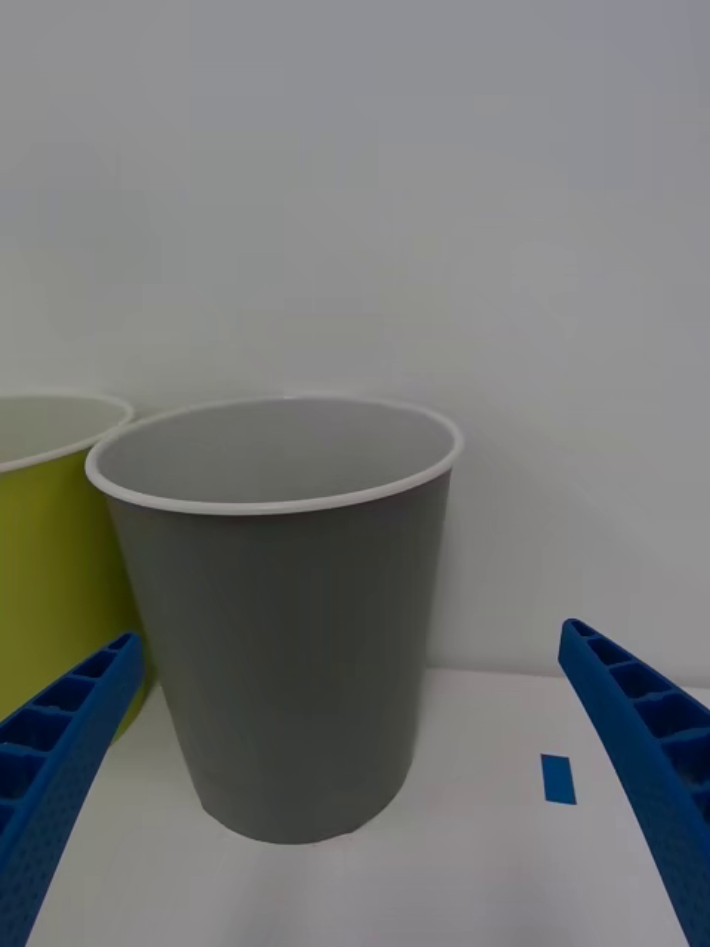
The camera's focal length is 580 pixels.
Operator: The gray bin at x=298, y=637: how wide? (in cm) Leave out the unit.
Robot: 16.5
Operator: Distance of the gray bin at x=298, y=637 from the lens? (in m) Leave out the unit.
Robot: 0.278
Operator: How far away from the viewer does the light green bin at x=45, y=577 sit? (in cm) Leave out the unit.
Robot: 33.6
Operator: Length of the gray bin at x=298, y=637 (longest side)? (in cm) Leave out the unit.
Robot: 28.0
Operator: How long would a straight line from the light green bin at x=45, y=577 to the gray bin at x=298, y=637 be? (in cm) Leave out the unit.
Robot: 16.4
